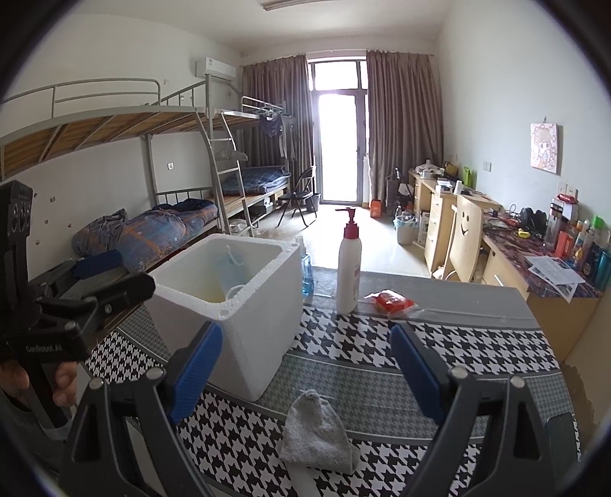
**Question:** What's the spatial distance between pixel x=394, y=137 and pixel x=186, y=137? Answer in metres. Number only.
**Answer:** 3.00

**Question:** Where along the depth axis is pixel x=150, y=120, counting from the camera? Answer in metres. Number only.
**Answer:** 1.37

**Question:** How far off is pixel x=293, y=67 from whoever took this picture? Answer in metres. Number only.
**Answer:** 2.90

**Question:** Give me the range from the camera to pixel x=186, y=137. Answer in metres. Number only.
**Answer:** 2.53

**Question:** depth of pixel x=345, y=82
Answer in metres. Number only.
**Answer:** 2.99

